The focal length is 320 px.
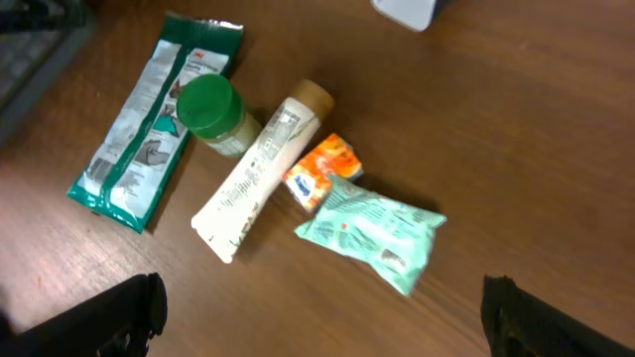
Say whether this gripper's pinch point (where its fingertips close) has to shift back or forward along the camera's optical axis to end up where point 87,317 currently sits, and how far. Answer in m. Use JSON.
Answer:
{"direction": "back", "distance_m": 0.026}

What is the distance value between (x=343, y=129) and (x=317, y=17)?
0.179 metres

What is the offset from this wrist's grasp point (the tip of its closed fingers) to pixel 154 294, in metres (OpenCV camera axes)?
(-0.047, 0.000, 0.000)

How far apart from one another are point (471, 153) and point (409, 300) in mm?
164

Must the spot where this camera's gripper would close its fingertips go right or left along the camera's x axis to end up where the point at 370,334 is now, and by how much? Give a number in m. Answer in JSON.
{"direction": "right", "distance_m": 0.053}

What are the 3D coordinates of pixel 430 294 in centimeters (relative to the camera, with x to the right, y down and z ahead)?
(10.9, 11.0, 30.3)

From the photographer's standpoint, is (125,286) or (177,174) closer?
(125,286)

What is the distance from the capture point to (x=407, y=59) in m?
0.390

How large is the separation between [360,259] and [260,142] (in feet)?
0.546

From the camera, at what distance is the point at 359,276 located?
0.323 m

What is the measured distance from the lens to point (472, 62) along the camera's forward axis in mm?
367

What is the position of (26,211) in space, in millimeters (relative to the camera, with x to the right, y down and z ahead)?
(-416, 50, 460)

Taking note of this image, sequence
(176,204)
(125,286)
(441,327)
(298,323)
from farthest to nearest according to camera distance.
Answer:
1. (176,204)
2. (298,323)
3. (441,327)
4. (125,286)

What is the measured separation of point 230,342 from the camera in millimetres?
333

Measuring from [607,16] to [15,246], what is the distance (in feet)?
2.587

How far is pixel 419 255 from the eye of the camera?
29.2cm

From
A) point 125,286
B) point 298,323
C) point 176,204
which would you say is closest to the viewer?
point 125,286

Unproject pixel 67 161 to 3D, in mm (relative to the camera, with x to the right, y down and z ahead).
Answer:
(-365, -24, 472)

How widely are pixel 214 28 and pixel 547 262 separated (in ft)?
1.614

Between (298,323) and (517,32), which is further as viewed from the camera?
(517,32)

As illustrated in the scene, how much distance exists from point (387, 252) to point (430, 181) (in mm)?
93

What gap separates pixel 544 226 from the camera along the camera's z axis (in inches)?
11.72

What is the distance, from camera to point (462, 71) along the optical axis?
1.204 feet

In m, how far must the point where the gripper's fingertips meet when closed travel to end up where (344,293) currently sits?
0.242

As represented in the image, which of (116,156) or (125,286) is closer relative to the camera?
(125,286)

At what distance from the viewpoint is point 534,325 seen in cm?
7.1

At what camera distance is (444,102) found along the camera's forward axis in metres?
0.361
